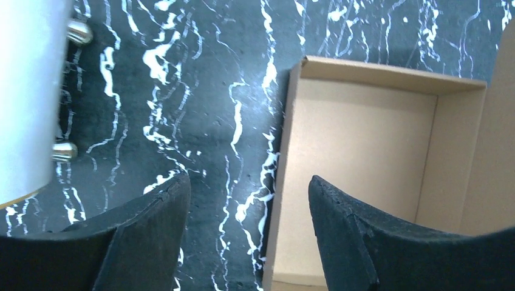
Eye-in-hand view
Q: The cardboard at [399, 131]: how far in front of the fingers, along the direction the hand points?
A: 132 mm along the approach axis.
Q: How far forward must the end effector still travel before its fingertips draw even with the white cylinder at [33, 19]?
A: I'd say 90 mm.
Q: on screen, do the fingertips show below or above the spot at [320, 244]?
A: The fingertips appear above the spot at [320, 244] in the picture.
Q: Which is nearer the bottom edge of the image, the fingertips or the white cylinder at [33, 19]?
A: The fingertips are nearer the bottom of the image than the white cylinder at [33, 19].
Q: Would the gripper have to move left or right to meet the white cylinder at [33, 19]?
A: Pretty sure it's left.
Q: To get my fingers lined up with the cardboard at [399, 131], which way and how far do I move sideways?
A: 178 mm to the right, approximately.
